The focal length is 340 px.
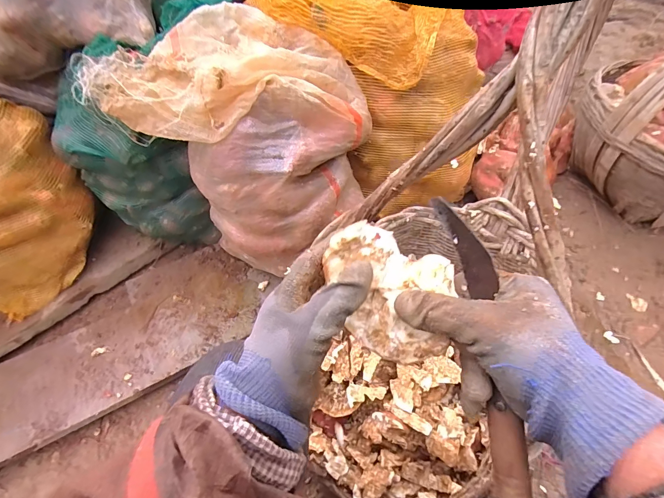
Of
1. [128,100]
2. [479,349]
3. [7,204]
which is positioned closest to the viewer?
[479,349]

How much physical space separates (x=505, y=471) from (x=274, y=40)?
2.160 feet

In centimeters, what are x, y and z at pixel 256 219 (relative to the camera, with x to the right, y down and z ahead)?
(-13.8, -5.2, 61.5)

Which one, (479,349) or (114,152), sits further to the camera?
(114,152)

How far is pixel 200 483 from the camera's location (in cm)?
17.9

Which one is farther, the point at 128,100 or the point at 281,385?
the point at 128,100

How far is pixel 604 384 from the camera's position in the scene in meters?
0.188

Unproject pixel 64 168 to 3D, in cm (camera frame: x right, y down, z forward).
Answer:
(-56.8, -17.0, 70.9)

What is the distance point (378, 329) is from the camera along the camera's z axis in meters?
0.272

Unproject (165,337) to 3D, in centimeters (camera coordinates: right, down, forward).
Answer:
(-35.8, 19.0, 71.0)

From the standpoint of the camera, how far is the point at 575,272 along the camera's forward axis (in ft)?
2.674

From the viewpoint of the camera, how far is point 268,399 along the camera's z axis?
0.215m

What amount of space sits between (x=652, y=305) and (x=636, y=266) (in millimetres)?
113

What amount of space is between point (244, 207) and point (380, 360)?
345mm

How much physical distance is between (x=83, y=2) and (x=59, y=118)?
0.220 metres

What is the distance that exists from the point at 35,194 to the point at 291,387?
71.0 cm

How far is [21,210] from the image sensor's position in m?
0.648

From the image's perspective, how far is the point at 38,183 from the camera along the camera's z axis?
672 mm

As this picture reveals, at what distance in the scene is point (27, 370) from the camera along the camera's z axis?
2.219ft

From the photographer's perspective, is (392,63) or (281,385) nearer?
(281,385)

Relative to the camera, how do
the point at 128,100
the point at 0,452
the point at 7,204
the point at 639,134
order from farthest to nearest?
the point at 639,134
the point at 7,204
the point at 0,452
the point at 128,100

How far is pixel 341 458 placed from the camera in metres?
0.507

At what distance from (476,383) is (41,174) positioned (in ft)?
2.783
